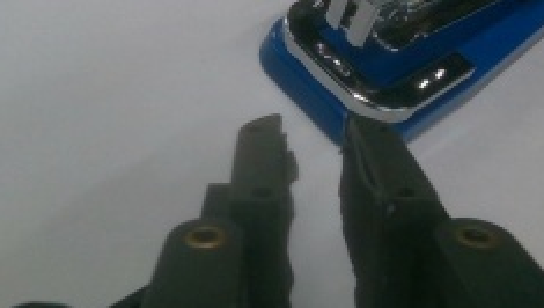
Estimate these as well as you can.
The distance between the lens and the stapler near x=431, y=44 is 165 mm.
Between the point at x=160, y=207 and the point at x=308, y=44, the nearer to the camera turns out to be the point at x=160, y=207.
Comparing how far the point at x=26, y=225 and the point at x=424, y=211 are from the camera, the nearer is the point at x=424, y=211.
